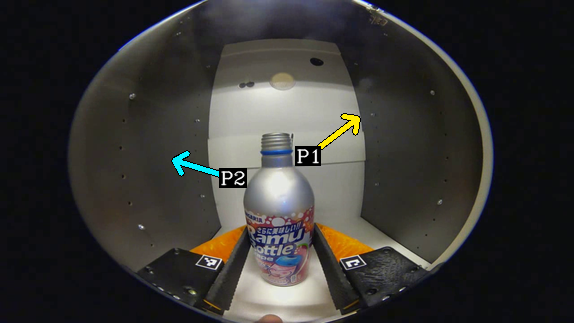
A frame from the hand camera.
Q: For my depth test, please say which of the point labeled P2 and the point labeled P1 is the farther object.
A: It would be the point labeled P1.
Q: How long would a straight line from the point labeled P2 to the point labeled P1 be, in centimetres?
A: About 37.9 centimetres.
